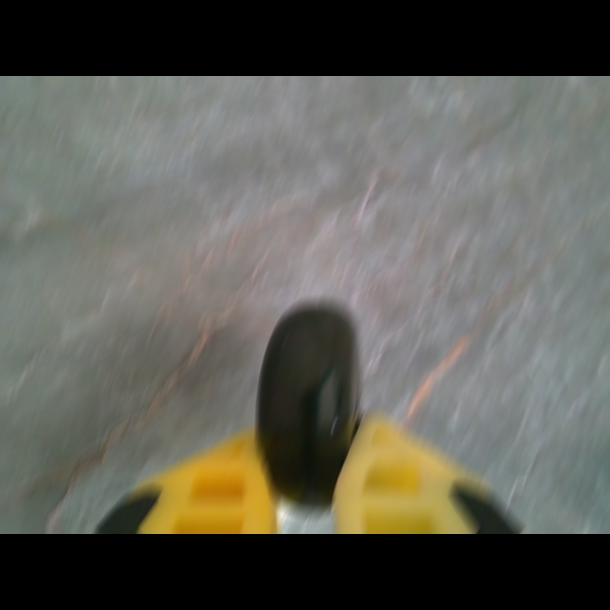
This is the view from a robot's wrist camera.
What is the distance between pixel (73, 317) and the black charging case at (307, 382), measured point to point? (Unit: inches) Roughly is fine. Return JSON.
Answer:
{"answer_in": 4}
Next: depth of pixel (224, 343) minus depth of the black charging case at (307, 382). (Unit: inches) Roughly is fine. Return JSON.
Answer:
{"answer_in": 3}
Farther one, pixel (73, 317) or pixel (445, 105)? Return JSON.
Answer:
{"answer": "pixel (445, 105)"}
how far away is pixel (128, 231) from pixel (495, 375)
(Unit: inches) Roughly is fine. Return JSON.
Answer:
{"answer_in": 8}
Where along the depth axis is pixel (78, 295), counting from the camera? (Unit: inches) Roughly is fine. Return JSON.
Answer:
{"answer_in": 5}
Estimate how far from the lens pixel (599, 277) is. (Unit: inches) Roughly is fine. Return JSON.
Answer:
{"answer_in": 10}
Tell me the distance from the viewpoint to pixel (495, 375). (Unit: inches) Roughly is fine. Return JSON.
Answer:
{"answer_in": 8}
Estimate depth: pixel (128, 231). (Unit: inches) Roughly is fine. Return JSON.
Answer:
{"answer_in": 5}
